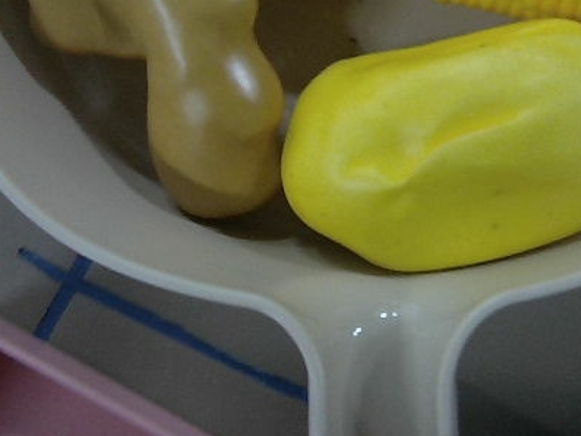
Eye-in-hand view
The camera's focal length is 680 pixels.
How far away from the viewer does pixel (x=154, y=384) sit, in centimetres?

About 40.1 centimetres.

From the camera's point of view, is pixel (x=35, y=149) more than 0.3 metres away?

No.

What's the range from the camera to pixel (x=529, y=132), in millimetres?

About 140 millimetres.

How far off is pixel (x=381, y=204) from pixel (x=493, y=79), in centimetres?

About 3.6 centimetres.

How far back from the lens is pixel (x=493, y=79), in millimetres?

About 142 millimetres.

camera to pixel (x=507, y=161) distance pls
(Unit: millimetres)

About 143 millimetres.

